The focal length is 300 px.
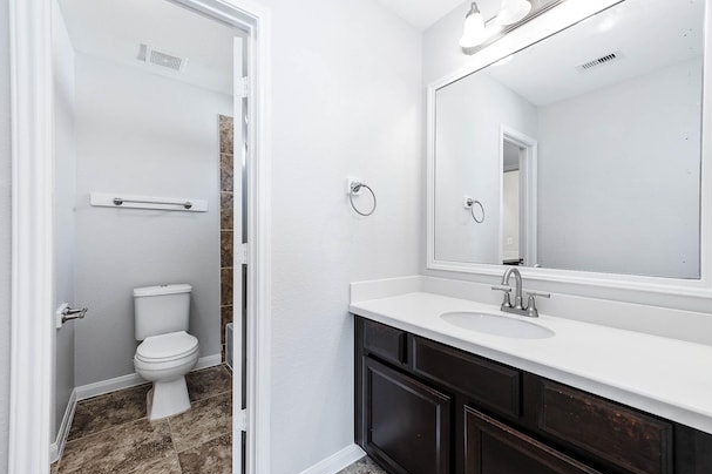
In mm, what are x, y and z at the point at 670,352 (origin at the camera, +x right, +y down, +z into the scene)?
(953, 352, 923)

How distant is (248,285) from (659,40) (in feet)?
6.00

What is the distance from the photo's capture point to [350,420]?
5.08ft

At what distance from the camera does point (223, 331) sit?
2.65 metres

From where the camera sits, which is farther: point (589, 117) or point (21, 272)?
point (589, 117)

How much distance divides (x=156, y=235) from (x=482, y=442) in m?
2.55

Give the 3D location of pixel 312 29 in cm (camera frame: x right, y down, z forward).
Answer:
(-21, -97, 142)

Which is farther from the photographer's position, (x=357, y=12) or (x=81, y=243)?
(x=81, y=243)

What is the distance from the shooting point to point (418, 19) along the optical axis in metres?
1.80

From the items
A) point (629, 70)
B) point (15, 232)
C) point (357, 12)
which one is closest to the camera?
point (15, 232)

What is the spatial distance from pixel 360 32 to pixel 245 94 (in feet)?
2.46

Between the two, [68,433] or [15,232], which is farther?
[68,433]

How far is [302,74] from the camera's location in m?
1.38

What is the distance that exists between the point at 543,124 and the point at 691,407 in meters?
1.20

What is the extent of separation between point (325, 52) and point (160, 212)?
1855mm

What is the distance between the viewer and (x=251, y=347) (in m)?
1.25

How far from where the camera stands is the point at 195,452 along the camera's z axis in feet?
5.24

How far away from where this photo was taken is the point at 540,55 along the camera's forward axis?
1.42 m

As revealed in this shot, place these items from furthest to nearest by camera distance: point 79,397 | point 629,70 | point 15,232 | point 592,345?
point 79,397 → point 629,70 → point 592,345 → point 15,232

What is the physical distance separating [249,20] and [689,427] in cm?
183

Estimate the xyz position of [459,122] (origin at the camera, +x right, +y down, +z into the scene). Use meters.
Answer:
(0.60, -0.66, 1.75)

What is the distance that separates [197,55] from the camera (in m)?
2.13

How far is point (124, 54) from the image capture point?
212cm
